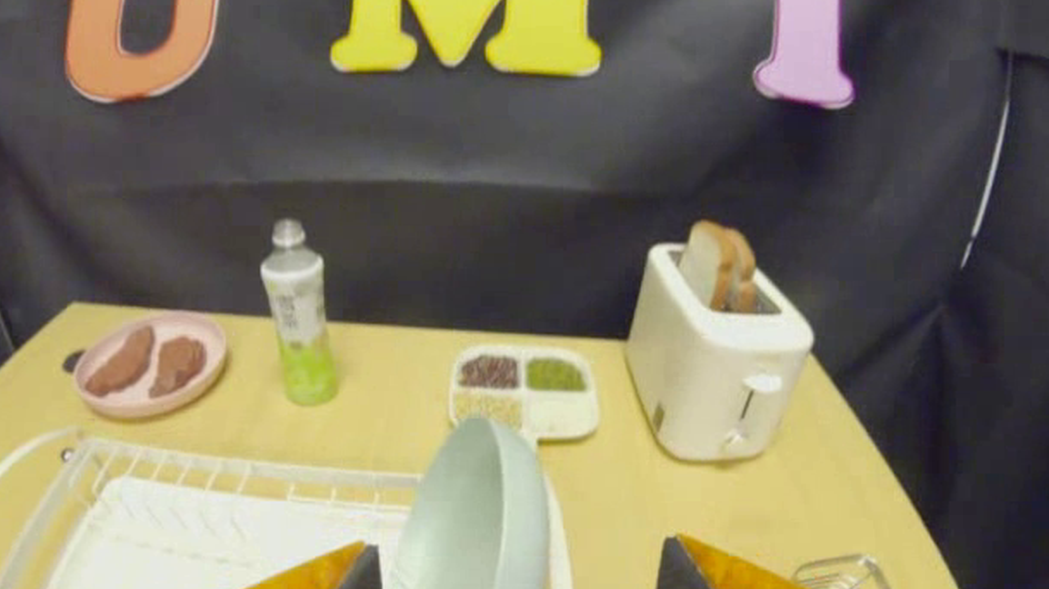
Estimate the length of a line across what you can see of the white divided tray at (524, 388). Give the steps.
Actual size ≈ 15.9 cm
Edges: (451, 386), (598, 398)
Apparent size = √((598 - 451)² + (398 - 386)²) = 147 px
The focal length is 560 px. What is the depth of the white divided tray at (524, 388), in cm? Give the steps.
Distance = focal length · actual size / apparent size = 560 · 15.9 / 147 = 60.6 cm
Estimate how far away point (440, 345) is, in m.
0.687
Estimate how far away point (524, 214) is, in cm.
72.5
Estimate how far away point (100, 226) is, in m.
0.666
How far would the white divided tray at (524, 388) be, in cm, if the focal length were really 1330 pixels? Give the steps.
Distance = focal length · actual size / apparent size = 1330 · 15.9 / 147 = 143.9 cm
